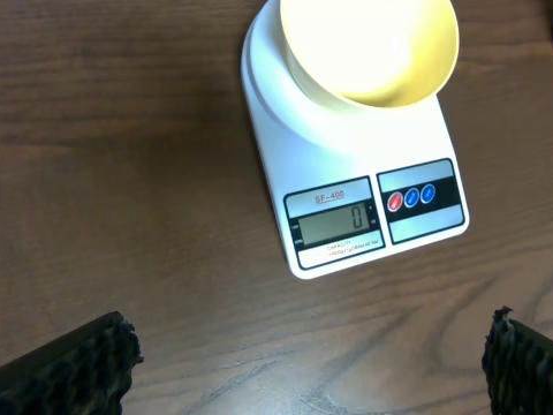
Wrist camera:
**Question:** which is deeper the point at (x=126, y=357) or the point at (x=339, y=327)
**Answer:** It would be the point at (x=339, y=327).

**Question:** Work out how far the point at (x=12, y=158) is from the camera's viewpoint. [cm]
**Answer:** 26.7 centimeters or so.

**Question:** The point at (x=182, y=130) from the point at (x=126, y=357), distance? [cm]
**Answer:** ~20.8 centimeters

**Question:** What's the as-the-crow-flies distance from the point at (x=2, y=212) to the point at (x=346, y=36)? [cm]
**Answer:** Looks like 26.2 centimeters.

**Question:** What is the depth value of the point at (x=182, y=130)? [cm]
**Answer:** That's 28.4 centimeters.

